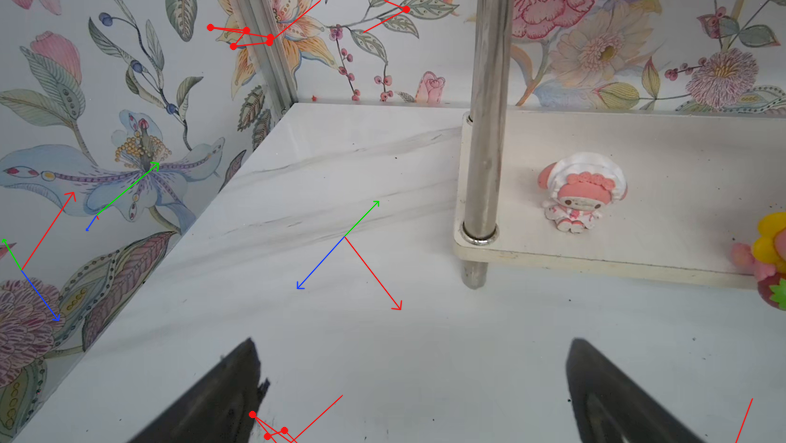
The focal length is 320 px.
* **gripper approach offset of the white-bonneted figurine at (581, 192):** 5.6 inches
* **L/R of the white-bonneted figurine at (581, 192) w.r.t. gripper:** right
